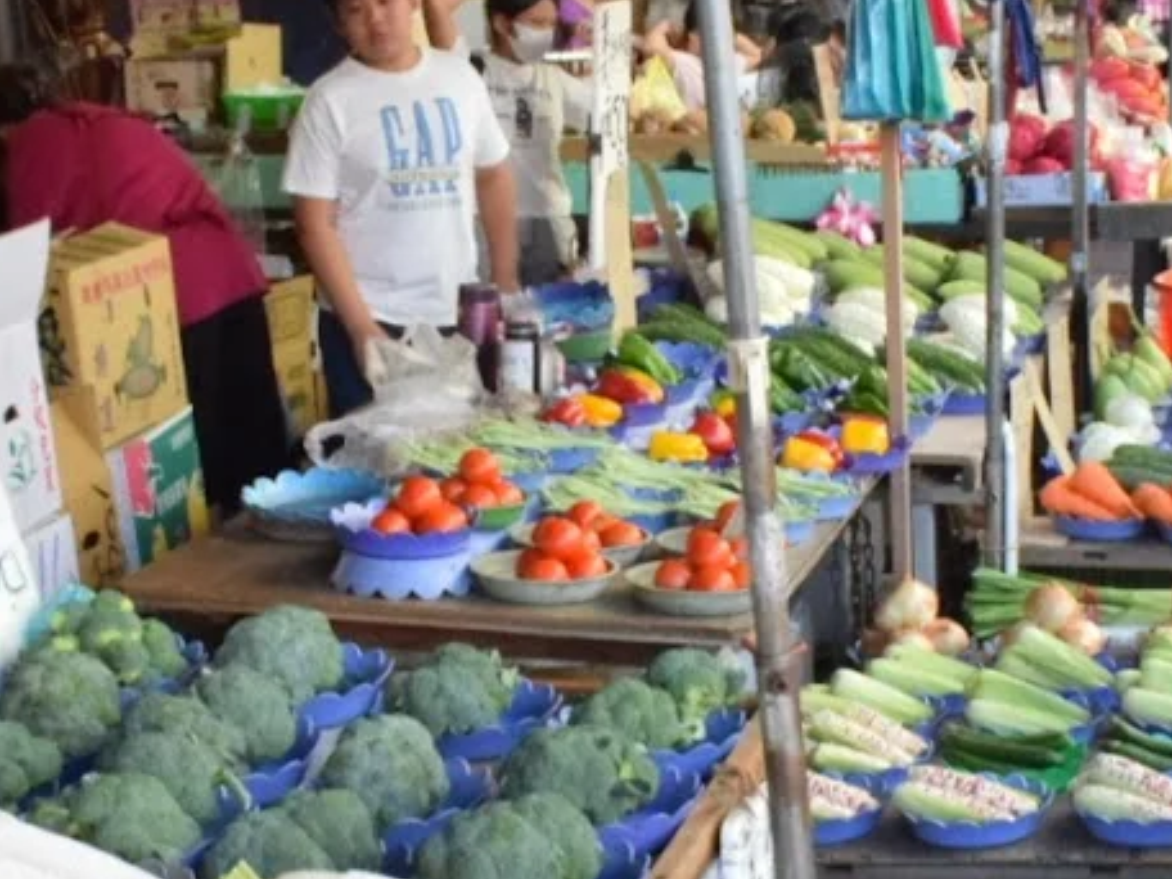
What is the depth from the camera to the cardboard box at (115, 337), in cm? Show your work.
Edges: (97, 228), (124, 441)
True span parallel to the image plane: about 38.6 cm
Span in pixels = sqrt((124 - 97)^2 + (441 - 228)^2) = 215 px
Focal length: about 2590 px
Distance from the camera = focal length * true span / span in pixels = 2590 * 38.6 / 215 = 465.0 cm
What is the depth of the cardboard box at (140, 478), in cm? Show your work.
Edges: (184, 408), (85, 581)
True span parallel to the image plane: about 35.9 cm
Span in pixels = sqrt((184 - 85)^2 + (581 - 408)^2) = 199 px
Distance from the camera = focal length * true span / span in pixels = 2590 * 35.9 / 199 = 467.2 cm
